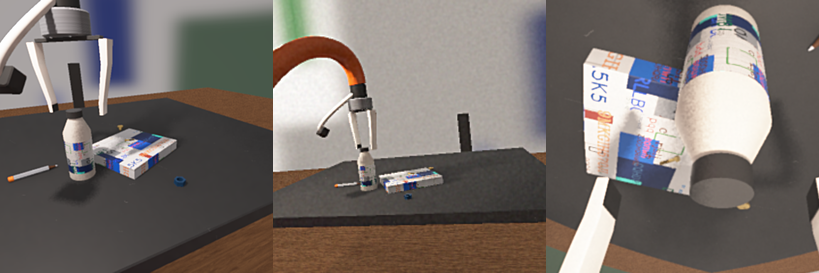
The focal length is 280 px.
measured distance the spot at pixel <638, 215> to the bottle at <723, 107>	0.429 metres
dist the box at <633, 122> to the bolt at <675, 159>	0.063 metres
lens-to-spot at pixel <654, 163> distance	0.323 metres
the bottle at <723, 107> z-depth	0.132 metres
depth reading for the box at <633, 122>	0.272 metres
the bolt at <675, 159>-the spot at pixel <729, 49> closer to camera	the spot at pixel <729, 49>
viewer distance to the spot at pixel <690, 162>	0.315 metres
